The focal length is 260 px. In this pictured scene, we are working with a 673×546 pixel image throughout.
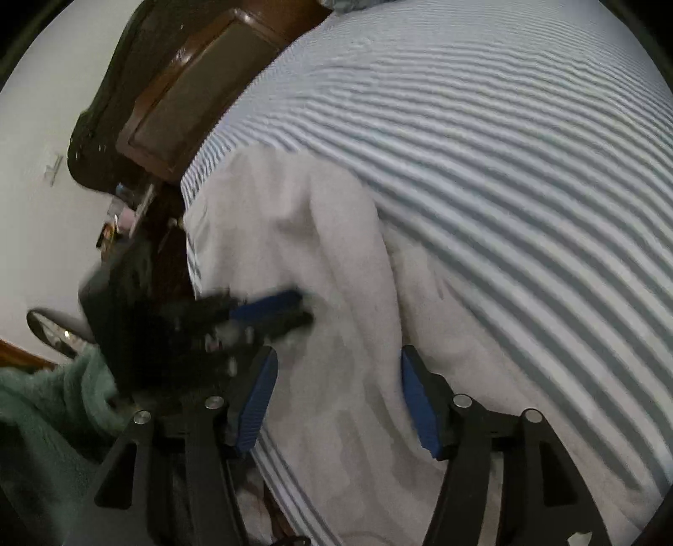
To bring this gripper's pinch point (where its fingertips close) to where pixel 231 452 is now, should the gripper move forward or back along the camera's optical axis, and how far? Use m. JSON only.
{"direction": "back", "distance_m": 0.071}

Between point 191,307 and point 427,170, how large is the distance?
22.2cm

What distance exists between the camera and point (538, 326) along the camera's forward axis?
0.322 feet

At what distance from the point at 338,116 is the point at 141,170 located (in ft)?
3.574

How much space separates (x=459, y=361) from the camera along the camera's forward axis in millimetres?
112

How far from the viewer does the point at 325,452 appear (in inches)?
5.91

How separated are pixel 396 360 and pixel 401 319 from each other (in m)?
0.025

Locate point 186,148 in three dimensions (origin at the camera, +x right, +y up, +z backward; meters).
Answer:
(-0.648, 0.596, -0.888)

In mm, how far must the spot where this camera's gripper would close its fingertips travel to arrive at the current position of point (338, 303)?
54

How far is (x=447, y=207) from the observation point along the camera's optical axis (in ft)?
0.486

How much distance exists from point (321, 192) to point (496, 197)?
0.114m

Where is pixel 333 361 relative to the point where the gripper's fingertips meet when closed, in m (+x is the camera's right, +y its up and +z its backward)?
(-0.002, -0.015, -0.040)

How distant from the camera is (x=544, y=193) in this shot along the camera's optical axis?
10.8 centimetres

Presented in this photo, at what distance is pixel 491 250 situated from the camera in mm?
125

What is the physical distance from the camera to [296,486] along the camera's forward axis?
154 millimetres

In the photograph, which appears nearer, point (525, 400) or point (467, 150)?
point (525, 400)

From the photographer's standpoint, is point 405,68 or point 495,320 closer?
point 495,320

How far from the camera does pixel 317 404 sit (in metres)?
0.167

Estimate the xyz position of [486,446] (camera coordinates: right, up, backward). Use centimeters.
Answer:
(4.2, -4.5, -5.1)

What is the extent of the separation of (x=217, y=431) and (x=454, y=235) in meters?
0.151

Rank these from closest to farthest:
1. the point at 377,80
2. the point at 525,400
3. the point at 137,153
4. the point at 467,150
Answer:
the point at 525,400 → the point at 467,150 → the point at 377,80 → the point at 137,153

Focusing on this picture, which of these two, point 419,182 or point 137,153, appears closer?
point 419,182

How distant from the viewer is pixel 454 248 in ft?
0.457

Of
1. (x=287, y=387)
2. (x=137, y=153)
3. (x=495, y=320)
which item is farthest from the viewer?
(x=137, y=153)

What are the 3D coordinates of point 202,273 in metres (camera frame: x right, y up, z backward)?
(-0.158, 0.013, -0.281)

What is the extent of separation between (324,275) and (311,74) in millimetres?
445

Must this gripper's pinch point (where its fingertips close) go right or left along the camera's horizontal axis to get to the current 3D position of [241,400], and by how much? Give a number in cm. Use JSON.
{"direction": "left", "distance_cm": 3.1}
